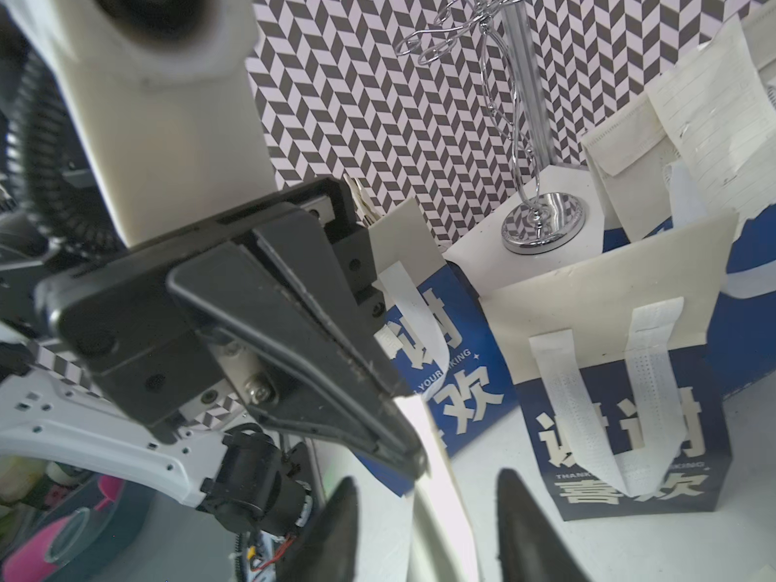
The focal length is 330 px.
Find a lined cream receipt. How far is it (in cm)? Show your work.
Location: (721, 120)
Edges: (690, 52), (770, 204)
Span in pixels = √((770 - 690)² + (204 - 52)²) = 172 px
Real span ≈ 12.2 cm
Distance = focal length × real span / span in pixels = 330 × 12.2 / 172 = 23.4 cm
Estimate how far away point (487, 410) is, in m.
0.38
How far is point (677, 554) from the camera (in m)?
0.26
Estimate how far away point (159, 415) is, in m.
0.11
